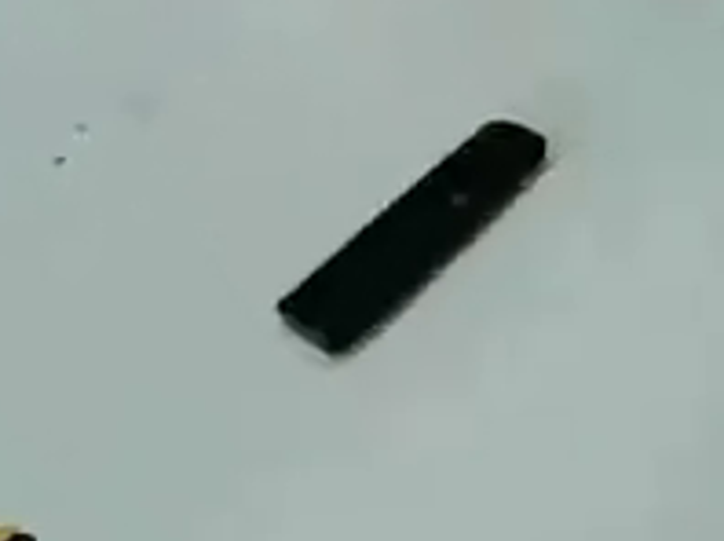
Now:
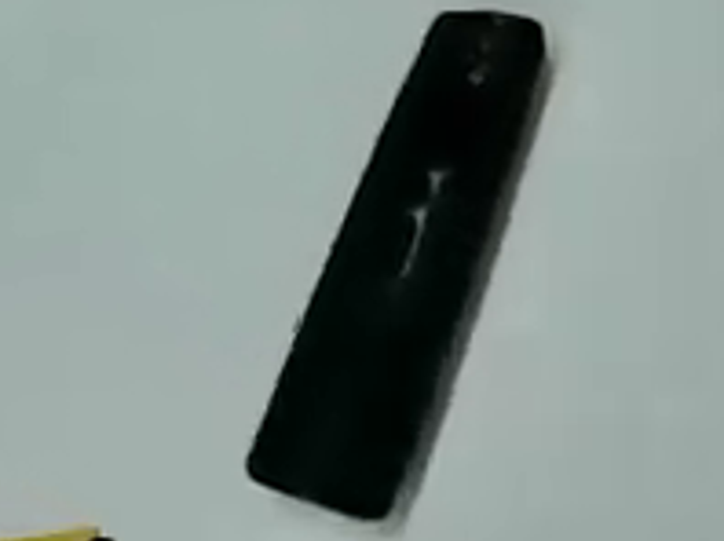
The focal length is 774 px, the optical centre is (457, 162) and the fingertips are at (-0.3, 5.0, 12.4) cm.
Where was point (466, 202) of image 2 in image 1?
[465, 215]
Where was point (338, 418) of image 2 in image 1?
[343, 292]
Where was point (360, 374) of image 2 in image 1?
[366, 276]
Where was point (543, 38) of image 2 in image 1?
[545, 148]
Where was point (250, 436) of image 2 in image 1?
[289, 297]
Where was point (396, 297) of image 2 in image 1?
[404, 247]
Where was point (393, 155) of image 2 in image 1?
[434, 182]
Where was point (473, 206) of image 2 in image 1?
[468, 218]
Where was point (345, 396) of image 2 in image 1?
[353, 284]
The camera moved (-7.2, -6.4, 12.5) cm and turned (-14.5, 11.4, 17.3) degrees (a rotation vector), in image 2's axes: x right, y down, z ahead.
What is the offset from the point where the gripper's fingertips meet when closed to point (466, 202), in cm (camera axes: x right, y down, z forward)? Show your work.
Same point in image 1: (465, 215)
Lens distortion: small
Without the rotation = (465, 215) rotated by (14.5, -11.4, -17.3) degrees = (296, 38)
Disparity in x = 296 − 466 = -170 px
Pixels from centre = 296 − 457 = -161 px
Depth = (focal length × move right − pixels from centre × move ahead) ÷ disparity = (774 × (-7.2) − (-161) × 12.5) ÷ (-170) = (-5572.8 − (-2012.5)) ÷ (-170) = -3560.3 ÷ (-170) = 20.9 cm
Right of the camera = (x − centre x) × depth ÷ focal length = (466 − 457) × 20.9 ÷ 774 = 0.2 cm
Down from the camera = (y − centre y) × depth ÷ focal length = (202 − 162) × 20.9 ÷ 774 = 1.1 cm
Offset = (right, down, depth) − fingertips = (0.2, 1.1, 20.9) − (-0.3, 5.0, 12.4) = (0.5, -3.9, 8.5) cm
Is that point where the fingertips would close? no
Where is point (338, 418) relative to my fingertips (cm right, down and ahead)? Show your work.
Same point in image 1: (343, 292)
Lens distortion: small
Without the rotation = (343, 292) rotated by (14.5, -11.4, -17.3) degrees = (200, 151)
Disparity in y = 151 − 418 = -267 px
Pixels from centre = 151 − 162 = -11 px
Depth = (focal length × move down − pixels from centre × move ahead) ÷ disparity = (774 × (-6.4) − (-11) × 12.5) ÷ (-267) = (-4953.6 − (-137.5)) ÷ (-267) = -4816.1 ÷ (-267) = 18.0 cm
Right of the camera ≈ -2.9 cm
Down from the camera ≈ 6.2 cm
Offset = (right, down, depth) − fingertips = (-2.9, 6.2, 18.0) − (-0.3, 5.0, 12.4) = (-2.6, 1.2, 5.6) cm
Is that point where the fingertips would close? no
